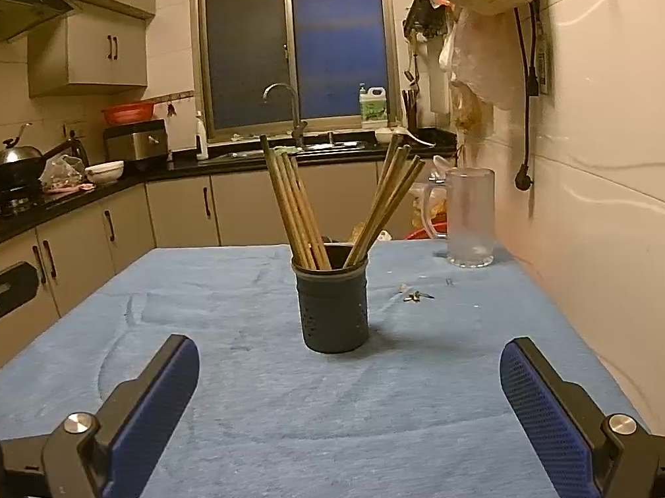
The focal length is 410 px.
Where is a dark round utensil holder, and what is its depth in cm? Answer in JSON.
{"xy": [334, 313], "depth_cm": 40.8}
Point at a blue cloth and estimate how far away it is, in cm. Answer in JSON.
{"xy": [378, 477], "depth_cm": 25.2}
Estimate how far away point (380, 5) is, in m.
2.036
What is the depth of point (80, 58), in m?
1.477
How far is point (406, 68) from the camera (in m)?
2.001
